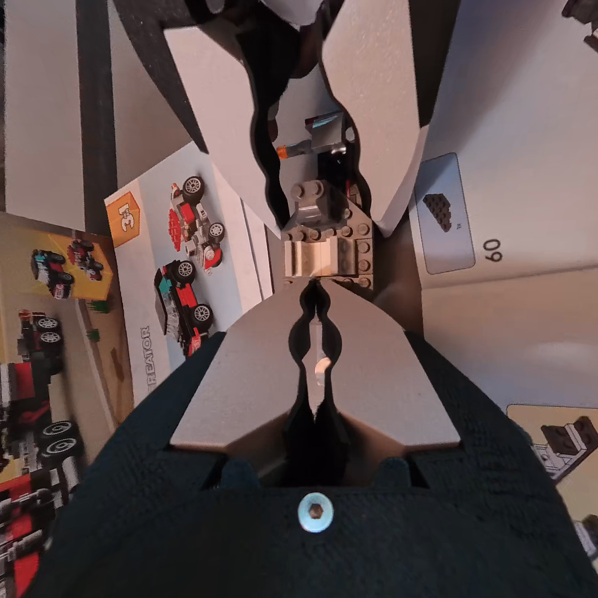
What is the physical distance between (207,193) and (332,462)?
0.18 m

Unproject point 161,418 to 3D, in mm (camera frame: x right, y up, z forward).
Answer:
(-31, -28, 71)

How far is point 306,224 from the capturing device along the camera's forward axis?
0.14 meters

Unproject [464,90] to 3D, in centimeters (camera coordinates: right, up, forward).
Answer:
(7.8, 9.6, 13.6)

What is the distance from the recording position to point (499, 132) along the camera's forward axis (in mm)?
128

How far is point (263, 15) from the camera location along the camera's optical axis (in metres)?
0.11

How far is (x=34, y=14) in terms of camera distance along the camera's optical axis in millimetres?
348

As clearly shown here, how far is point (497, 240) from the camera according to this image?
12.5 centimetres

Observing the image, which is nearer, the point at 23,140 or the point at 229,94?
the point at 229,94

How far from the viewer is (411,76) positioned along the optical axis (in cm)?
8.9

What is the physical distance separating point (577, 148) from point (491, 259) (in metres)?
0.05

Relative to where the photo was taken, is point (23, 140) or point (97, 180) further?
point (23, 140)

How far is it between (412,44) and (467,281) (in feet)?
0.29

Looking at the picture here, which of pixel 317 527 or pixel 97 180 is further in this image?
pixel 97 180

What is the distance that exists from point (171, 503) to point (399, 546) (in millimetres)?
40

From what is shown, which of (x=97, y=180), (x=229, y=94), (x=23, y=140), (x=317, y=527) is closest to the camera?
(x=317, y=527)

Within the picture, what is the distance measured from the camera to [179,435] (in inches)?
2.62

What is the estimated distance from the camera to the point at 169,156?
0.23 m

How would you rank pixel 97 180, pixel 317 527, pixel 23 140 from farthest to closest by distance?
pixel 23 140
pixel 97 180
pixel 317 527

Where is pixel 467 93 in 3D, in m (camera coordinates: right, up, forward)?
(0.078, 0.095, 0.135)

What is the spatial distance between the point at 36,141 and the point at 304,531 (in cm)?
43.7

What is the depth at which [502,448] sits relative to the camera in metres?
0.06

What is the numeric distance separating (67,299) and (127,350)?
2.06 inches
